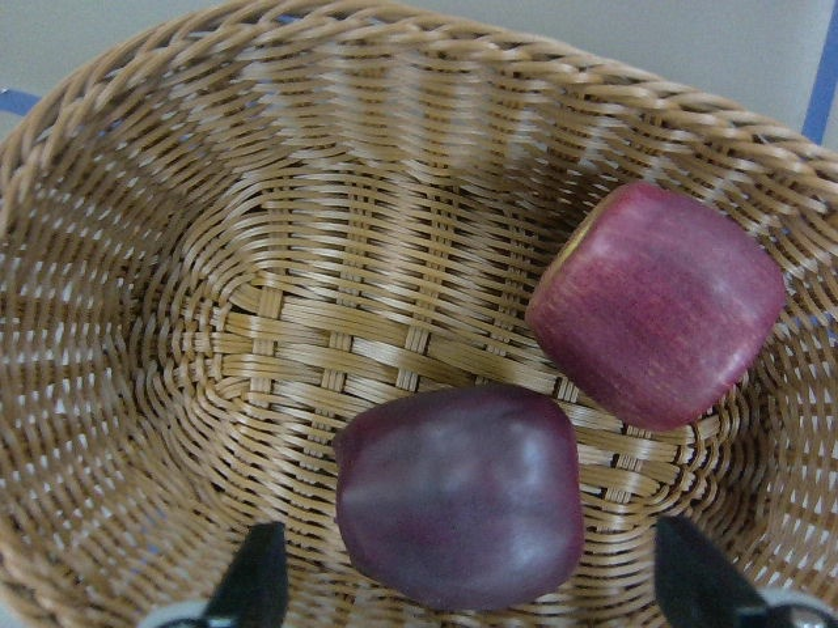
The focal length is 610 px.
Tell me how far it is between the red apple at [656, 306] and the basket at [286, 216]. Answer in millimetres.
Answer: Approximately 147 millimetres.
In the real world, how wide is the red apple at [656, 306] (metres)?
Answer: Approximately 0.064 metres.
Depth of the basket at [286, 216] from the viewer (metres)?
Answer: Approximately 0.248 metres.
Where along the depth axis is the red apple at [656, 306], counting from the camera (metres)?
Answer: Approximately 0.180 metres.
